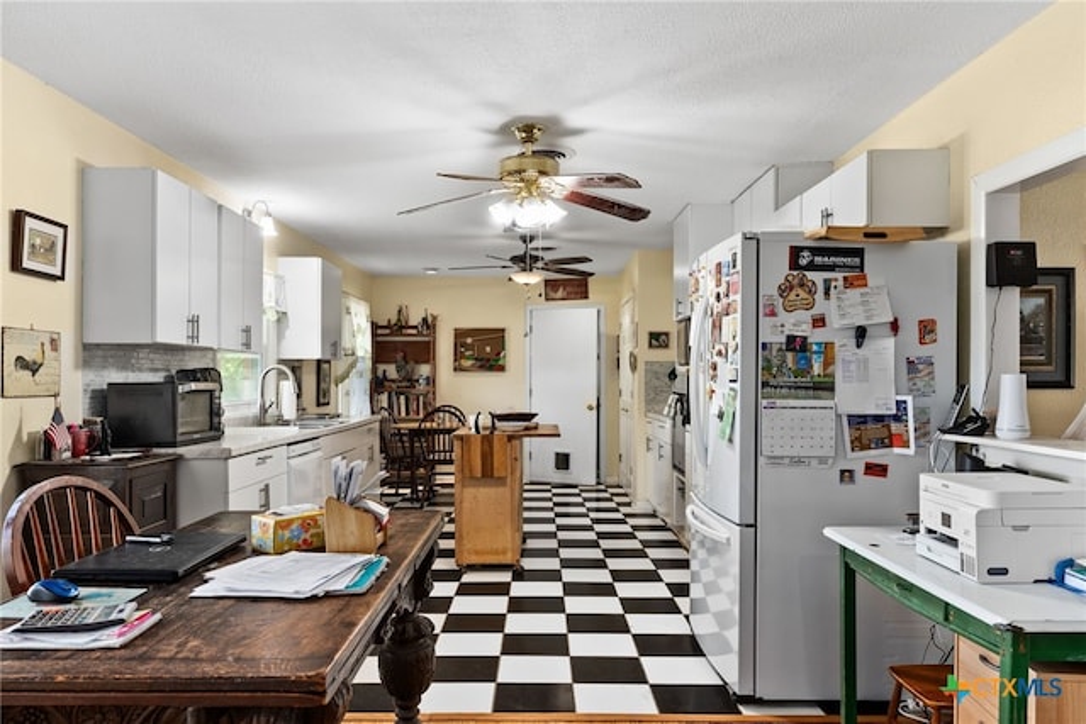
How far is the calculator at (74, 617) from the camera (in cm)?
117.4
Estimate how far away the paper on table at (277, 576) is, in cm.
142.9
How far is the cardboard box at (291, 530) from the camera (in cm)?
166.8
